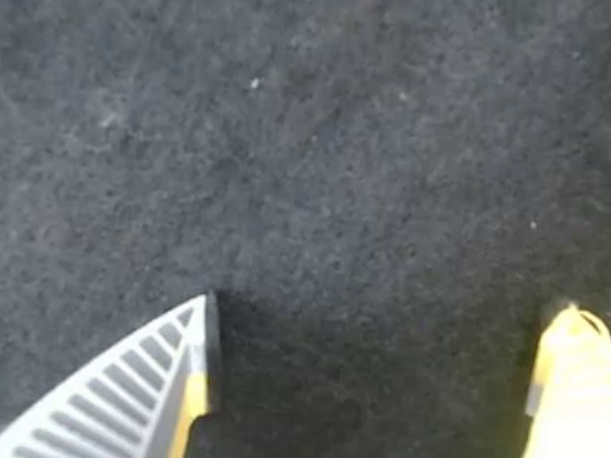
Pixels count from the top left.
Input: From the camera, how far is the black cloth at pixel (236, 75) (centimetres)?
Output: 11.8 cm.
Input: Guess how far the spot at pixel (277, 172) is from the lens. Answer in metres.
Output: 0.122 m.
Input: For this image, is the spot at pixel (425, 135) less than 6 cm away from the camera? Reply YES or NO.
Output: NO.
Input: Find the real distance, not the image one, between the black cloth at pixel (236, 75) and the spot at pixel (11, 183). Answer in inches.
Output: 1.7 in.
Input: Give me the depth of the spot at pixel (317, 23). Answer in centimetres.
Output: 11.6 cm.
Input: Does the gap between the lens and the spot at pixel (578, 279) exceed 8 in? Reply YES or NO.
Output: NO.
